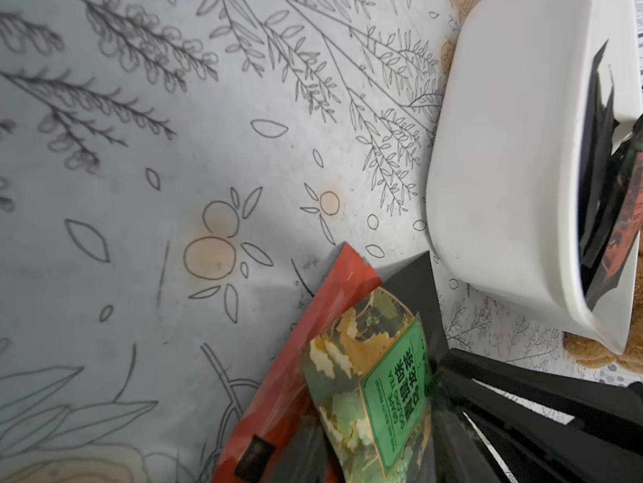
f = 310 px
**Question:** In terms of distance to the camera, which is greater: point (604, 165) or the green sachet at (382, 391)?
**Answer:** point (604, 165)

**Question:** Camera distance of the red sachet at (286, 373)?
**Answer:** approx. 9.8 cm

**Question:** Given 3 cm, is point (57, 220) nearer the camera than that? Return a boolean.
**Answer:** false

